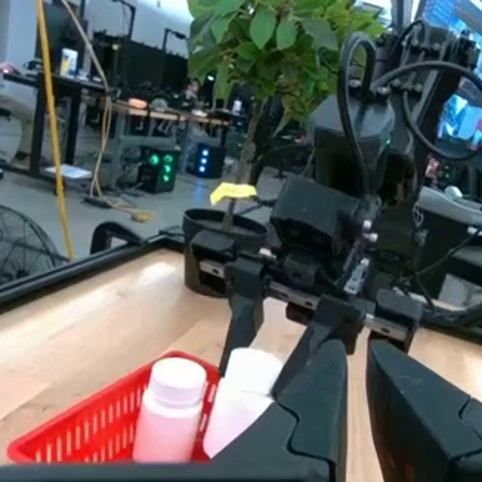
Someone faces the lens and wants the white bottle located at <172, 408>. Starting from the round cap located at <253, 370>, which way should they reach, their left or right?
A. right
B. left
Answer: A
If grasping right here misses the round cap located at <253, 370>, should the retry be further to the right or left in the camera view?
A. right
B. left
Answer: B
